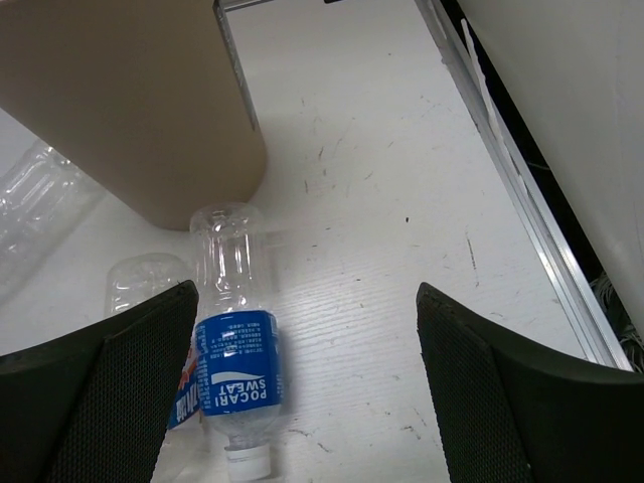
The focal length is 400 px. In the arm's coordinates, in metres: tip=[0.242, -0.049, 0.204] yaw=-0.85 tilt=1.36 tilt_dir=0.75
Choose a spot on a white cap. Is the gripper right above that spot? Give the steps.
White cap: at (249, 465)
Going straight down, the gripper lands at: (349, 375)
Gap right in the image ≈ -0.069 m
Gap up in the image ≈ -0.065 m
Image right, in the arm's axes = (cos(yaw), sin(yaw)) = (cos(-0.85), sin(-0.85)) = (0.660, -0.751)
Image up, in the arm's axes = (-sin(yaw), cos(yaw)) = (0.751, 0.660)
Move = gap right × image right + gap up × image up = -0.069 × (0.660, -0.751) + (-0.065) × (0.751, 0.660) = (-0.094, 0.009) m
Goal = tip + move = (0.242, -0.049) + (-0.094, 0.009) = (0.148, -0.040) m
Distance to move = √((-0.094)² + 0.009²) = 0.094 m
Lined up (within 0.02 m)? 0.094 ≥ 0.02, so no
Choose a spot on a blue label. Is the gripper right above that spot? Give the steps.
Blue label: at (237, 361)
Going straight down, the gripper lands at: (349, 375)
Gap right in the image ≈ -0.074 m
Gap up in the image ≈ 0.001 m
Image right, in the arm's axes = (cos(yaw), sin(yaw)) = (cos(-0.85), sin(-0.85)) = (0.660, -0.751)
Image up, in the arm's axes = (-sin(yaw), cos(yaw)) = (0.751, 0.660)
Move = gap right × image right + gap up × image up = -0.074 × (0.660, -0.751) + 0.001 × (0.751, 0.660) = (-0.048, 0.056) m
Goal = tip + move = (0.242, -0.049) + (-0.048, 0.056) = (0.194, 0.007) m
Distance to move = √((-0.048)² + 0.056²) = 0.074 m
Lined up (within 0.02 m)? 0.074 ≥ 0.02, so no
